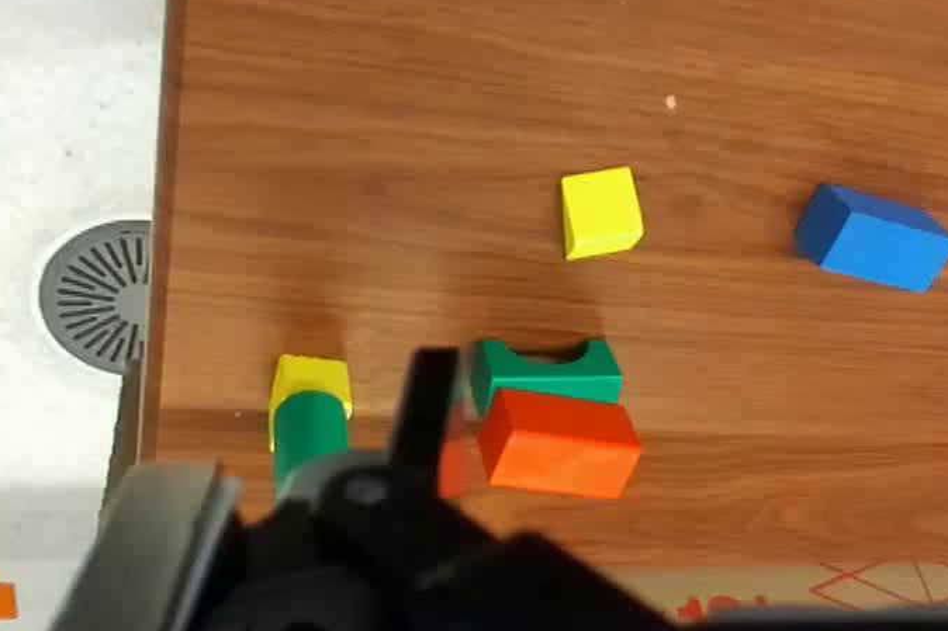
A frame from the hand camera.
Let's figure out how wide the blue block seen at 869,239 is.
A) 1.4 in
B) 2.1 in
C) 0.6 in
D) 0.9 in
A)
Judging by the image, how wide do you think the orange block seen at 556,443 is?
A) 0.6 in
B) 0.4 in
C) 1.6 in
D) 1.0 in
C)
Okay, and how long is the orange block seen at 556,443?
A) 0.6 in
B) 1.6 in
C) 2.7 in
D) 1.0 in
C)
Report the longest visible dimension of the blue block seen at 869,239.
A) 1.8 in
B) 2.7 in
B)
